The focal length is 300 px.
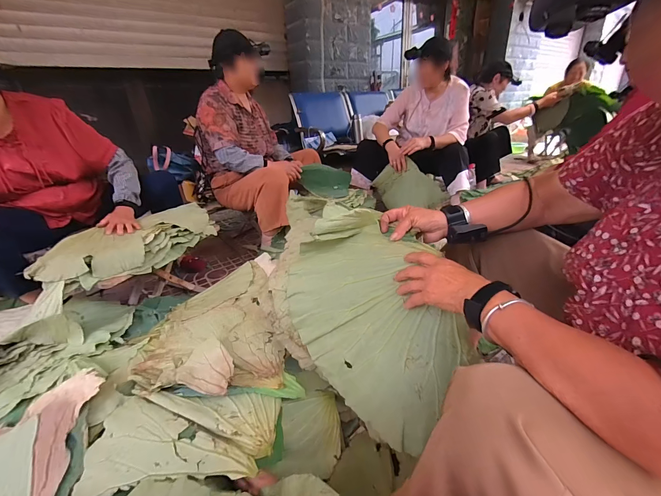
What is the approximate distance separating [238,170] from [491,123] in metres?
2.125

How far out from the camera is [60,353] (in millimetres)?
854

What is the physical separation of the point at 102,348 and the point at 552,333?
1.071 m

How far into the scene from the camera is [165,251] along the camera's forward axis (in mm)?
1022

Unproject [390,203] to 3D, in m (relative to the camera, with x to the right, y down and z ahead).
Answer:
(0.403, -0.299, 1.989)

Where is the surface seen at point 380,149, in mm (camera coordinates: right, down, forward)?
(316, -620, 1881)

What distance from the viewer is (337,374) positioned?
0.572 metres

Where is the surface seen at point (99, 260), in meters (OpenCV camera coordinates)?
(-0.717, 0.039, 0.924)

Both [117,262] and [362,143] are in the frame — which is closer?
[117,262]

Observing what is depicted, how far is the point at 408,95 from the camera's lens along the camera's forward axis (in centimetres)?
191.3

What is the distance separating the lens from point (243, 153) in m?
1.471

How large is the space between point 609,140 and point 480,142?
205.5 centimetres

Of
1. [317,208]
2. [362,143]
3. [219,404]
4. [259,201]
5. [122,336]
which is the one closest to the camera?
[219,404]

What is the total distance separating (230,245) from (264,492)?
1445mm

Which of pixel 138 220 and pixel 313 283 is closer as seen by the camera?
pixel 313 283

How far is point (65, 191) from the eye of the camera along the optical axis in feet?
3.870

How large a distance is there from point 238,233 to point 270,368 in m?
1.414

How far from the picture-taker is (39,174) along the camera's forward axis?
3.671ft

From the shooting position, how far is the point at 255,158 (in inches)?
58.52

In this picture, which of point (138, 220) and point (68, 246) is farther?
point (138, 220)

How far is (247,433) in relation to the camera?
1.668ft

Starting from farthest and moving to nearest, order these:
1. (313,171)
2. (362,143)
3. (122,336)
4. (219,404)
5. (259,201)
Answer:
1. (362,143)
2. (313,171)
3. (259,201)
4. (122,336)
5. (219,404)

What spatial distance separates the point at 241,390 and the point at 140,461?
178 mm
